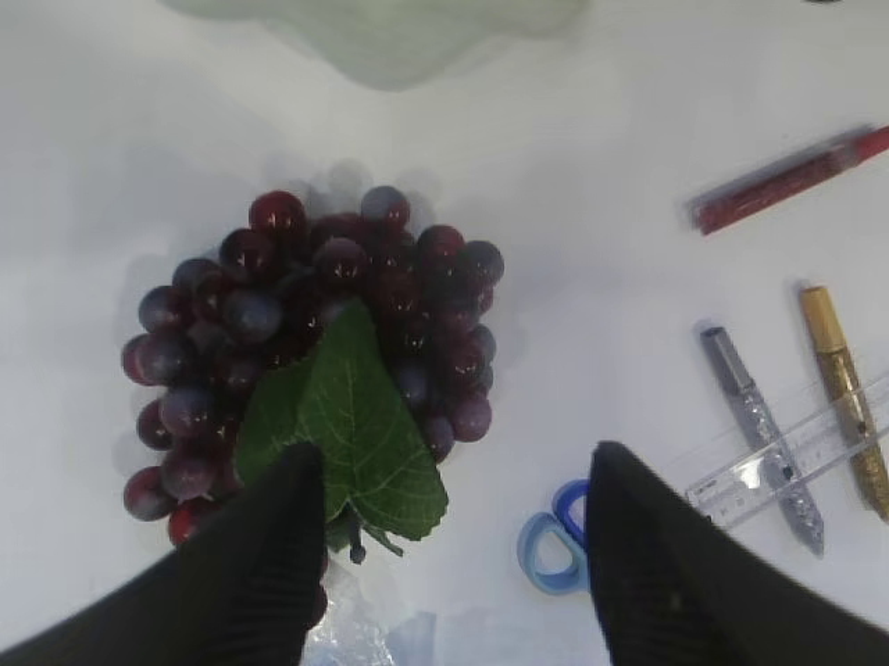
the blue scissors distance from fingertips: 19.3 cm.
